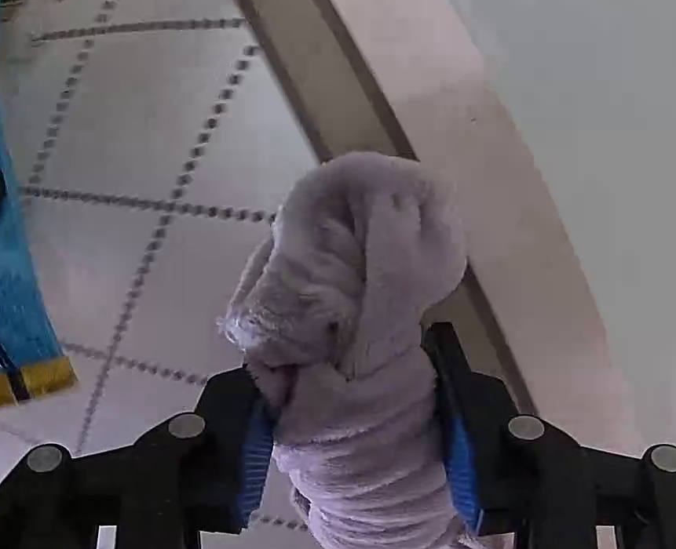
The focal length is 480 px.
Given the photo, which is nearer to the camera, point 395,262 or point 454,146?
point 395,262

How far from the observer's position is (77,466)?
0.070 meters

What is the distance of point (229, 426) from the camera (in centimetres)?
8.2

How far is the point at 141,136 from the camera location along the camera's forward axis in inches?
5.19

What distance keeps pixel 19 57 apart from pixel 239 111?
0.093m

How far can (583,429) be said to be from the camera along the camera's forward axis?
132 millimetres

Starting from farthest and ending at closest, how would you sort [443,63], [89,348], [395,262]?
[89,348], [443,63], [395,262]

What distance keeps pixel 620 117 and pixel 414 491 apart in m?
0.107

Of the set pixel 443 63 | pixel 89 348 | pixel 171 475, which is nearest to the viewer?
pixel 171 475

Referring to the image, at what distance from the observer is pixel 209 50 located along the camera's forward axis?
0.403 ft

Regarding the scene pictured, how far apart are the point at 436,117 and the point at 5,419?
215mm

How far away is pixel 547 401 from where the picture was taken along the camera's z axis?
0.131m

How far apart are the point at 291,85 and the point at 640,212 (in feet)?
0.337

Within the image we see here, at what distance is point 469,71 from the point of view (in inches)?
4.45

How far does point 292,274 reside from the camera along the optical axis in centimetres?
9.2

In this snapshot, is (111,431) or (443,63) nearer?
(443,63)

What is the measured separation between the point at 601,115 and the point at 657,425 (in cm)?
10.0

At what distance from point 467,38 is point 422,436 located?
97 mm

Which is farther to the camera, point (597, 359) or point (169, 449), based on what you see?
point (597, 359)

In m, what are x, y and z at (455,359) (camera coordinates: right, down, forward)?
(0.025, 0.019, 0.101)

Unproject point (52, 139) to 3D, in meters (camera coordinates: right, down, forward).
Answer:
(-0.096, -0.042, 0.137)

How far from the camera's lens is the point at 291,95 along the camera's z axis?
0.402 ft

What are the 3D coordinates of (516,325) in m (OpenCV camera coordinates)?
(0.049, 0.015, 0.127)
